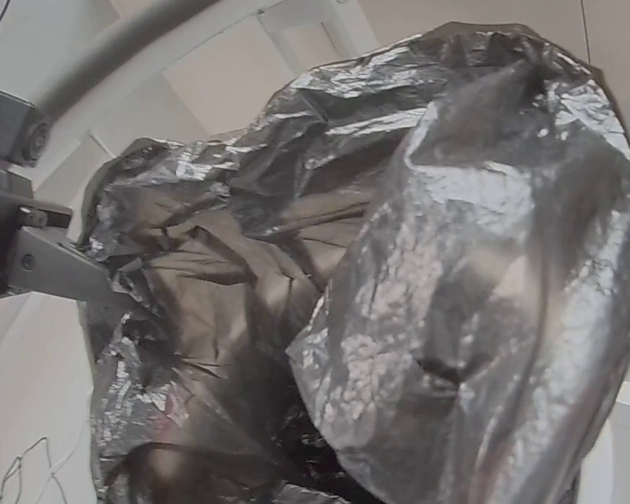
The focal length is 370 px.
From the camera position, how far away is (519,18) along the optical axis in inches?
15.60

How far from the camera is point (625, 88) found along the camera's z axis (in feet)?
1.148

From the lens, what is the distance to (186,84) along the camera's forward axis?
1.166 metres

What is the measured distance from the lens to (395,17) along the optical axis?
534mm

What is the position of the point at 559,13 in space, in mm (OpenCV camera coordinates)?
(281, -315, 352)

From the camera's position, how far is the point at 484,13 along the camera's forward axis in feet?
1.408

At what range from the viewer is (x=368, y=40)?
363 millimetres

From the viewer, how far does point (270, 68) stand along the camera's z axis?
0.849 m

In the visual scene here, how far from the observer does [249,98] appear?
3.297 ft

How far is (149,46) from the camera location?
0.297 m
